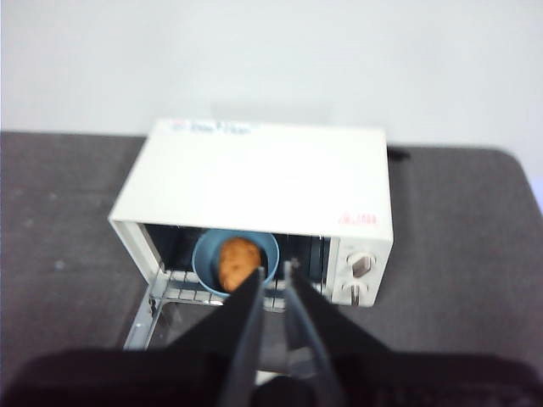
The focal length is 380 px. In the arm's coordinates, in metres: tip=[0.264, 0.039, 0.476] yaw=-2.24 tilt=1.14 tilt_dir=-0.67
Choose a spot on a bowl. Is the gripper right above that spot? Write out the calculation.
Bowl: pixel (235, 259)
Where the gripper would land: below the picture
Gap right in the picture ≈ -0.056 m
Gap up in the picture ≈ 0.225 m
Picture right, in the arm's axes = (cos(yaw), sin(yaw)) = (cos(-2.24), sin(-2.24)) = (-0.620, -0.784)
Picture up, in the arm's axes = (-sin(yaw), cos(yaw)) = (0.784, -0.620)
Move = gap right × picture right + gap up × picture up = -0.056 × (-0.620, -0.784) + 0.225 × (0.784, -0.620) = (0.211, -0.096) m
Target = tip + move = (0.264, 0.039) + (0.211, -0.096) = (0.475, -0.057) m
Distance to move = √(0.211² + (-0.096)²) = 0.232 m
Lined up (within 0.02 m)? 0.232 ≥ 0.02, so no
